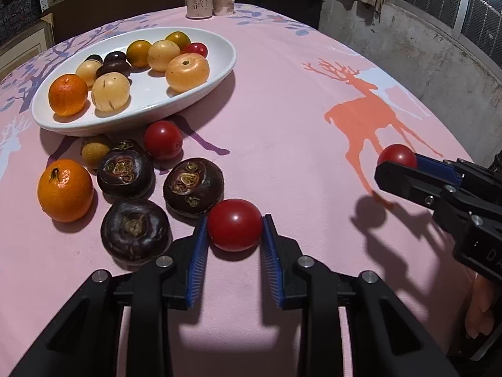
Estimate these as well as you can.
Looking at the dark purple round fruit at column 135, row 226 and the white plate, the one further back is the white plate.
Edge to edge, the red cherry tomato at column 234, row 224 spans 3.0 centimeters.
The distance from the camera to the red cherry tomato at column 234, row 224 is 10.7 centimeters.
